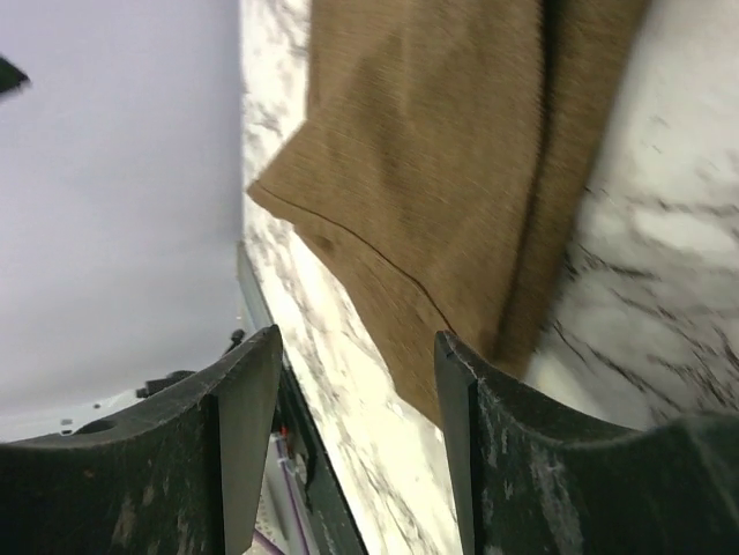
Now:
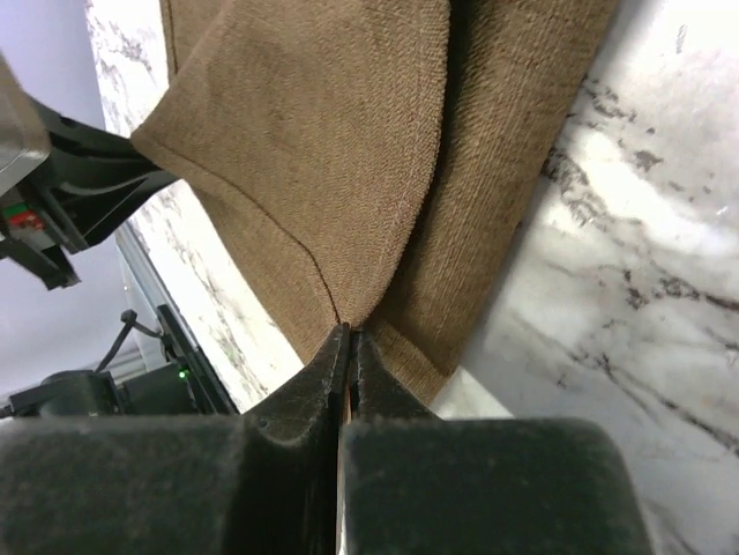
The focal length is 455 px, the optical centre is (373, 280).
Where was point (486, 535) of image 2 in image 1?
on the gripper
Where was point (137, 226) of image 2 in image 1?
[256, 262]
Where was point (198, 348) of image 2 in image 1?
[288, 367]
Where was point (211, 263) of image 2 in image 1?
[307, 286]
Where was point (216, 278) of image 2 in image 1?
[309, 299]
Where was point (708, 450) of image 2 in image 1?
[621, 389]
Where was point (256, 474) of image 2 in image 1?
on the gripper
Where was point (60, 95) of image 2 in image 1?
[215, 157]
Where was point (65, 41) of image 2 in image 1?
[225, 117]
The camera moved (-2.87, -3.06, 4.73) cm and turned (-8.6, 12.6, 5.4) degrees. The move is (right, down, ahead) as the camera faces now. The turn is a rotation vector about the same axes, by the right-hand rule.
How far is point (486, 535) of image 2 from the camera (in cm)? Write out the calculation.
In image 1: it moves with the camera, so can't triangulate
Depth ~ 2.8 cm
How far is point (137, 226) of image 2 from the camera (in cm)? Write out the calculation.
In image 1: (256, 262)
Lens distortion: small
With the camera's turn undone = (256, 262) rotated by (8.6, -12.6, -5.4) degrees = (133, 205)
Parallax in y = 205 - 226 = -21 px
Pixels from centre = 205 - 280 = -75 px
Depth = (focal length * move down - pixels from centre * move ahead) / parallax = (455 * (-3.06) - (-75) * 4.73) / (-21) = (-1392.3 - (-354.75)) / (-21) = -1037.55 / (-21) = 49.4 cm
